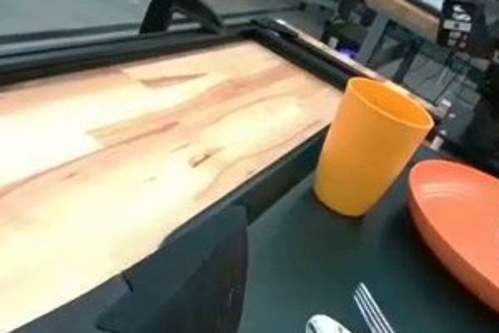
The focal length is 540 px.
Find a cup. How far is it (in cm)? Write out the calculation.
Location: (368, 145)
Edge pixels: (336, 213), (399, 87)
Span in pixels = √((399 - 336)² + (213 - 87)²) = 141 px
Real span ≈ 12.2 cm
Depth = focal length × real span / span in pixels = 540 × 12.2 / 141 = 46.7 cm
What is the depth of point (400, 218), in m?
0.498
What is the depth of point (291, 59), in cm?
78.7
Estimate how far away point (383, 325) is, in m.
0.340
